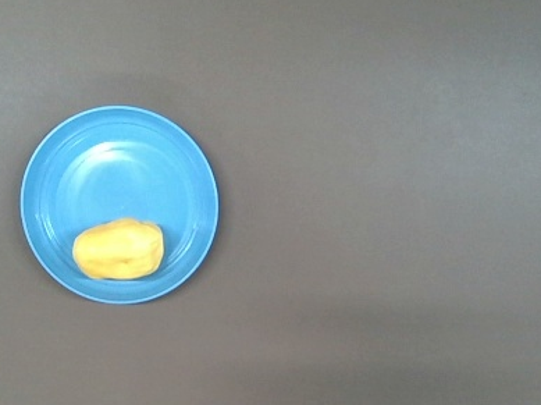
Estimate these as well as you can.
If both were equally far from the lens, would the plate seen at x=123, y=169 block less of the view behind it than the potato seen at x=118, y=249?
Answer: No
If an object at the centre and the plate seen at x=123, y=169 were listed from right to left, would the plate seen at x=123, y=169 be listed after or before the centre object?
Answer: After
Splitting the image down the middle, would the right piece hold less or more of the plate seen at x=123, y=169 than the left piece?
Answer: Less
Should I tell someone to clear more table space for the plate seen at x=123, y=169 than for the potato seen at x=118, y=249?
Answer: Yes
